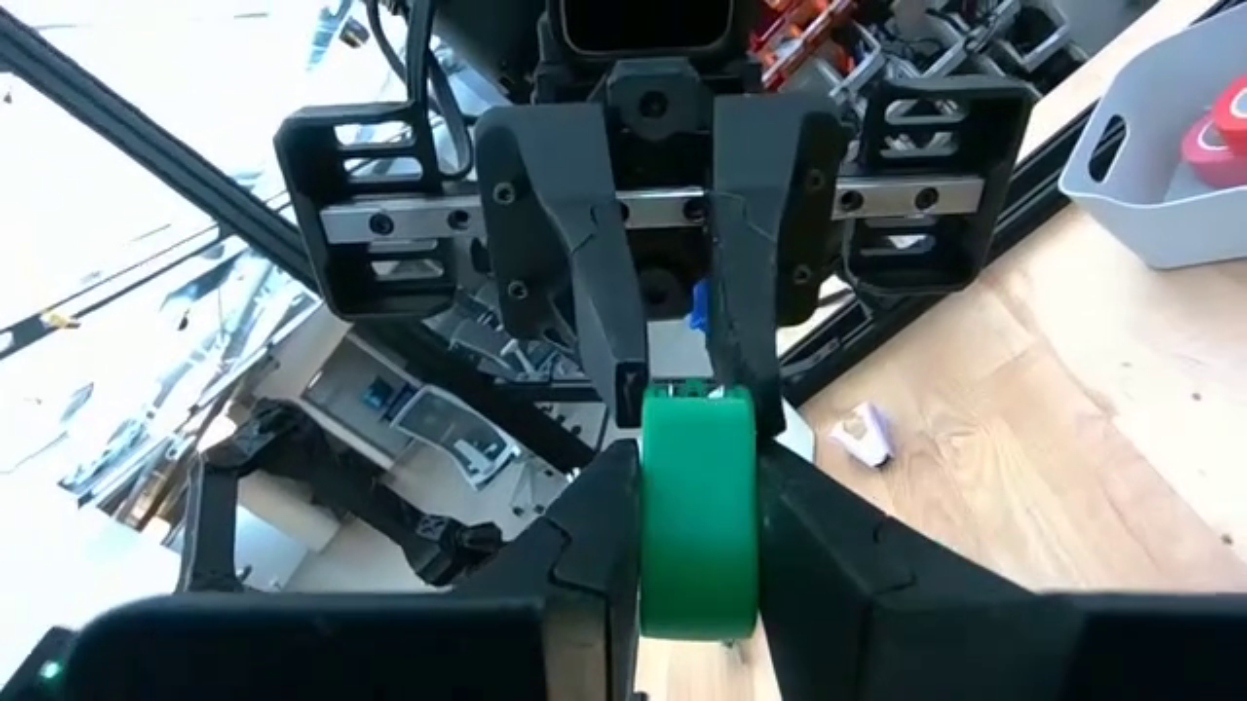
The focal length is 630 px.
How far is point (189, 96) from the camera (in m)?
3.31
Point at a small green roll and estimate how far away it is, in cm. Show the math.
Location: (696, 511)
Opposite edges: (698, 380), (698, 639)
Size in pixels = 639 - 380 = 259 px
Physical size ≈ 3.8 cm
Distance = focal length * physical size / size in pixels = 630 * 3.8 / 259 = 9.2 cm
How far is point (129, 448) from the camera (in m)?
3.82
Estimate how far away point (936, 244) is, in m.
0.18
